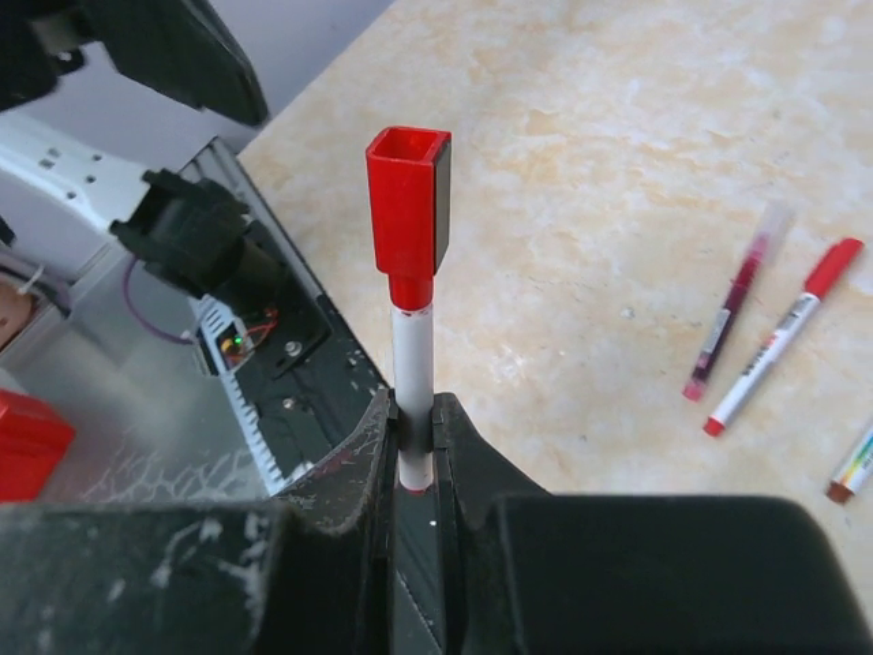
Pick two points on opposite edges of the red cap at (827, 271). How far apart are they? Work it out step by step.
Physical size: about 3.9 cm
Edge pixels: (812, 292), (853, 239)
Size in the image = sqrt((853 - 812)^2 + (292 - 239)^2) = 67 px
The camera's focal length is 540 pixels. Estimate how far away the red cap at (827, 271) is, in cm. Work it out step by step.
Depth = focal length * physical size / size in the image = 540 * 3.9 / 67 = 31.4 cm
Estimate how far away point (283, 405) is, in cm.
45.7
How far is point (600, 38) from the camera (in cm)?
47.2
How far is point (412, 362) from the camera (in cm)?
11.8
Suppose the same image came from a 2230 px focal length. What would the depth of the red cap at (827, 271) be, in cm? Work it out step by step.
Depth = focal length * physical size / size in the image = 2230 * 3.9 / 67 = 129.8 cm
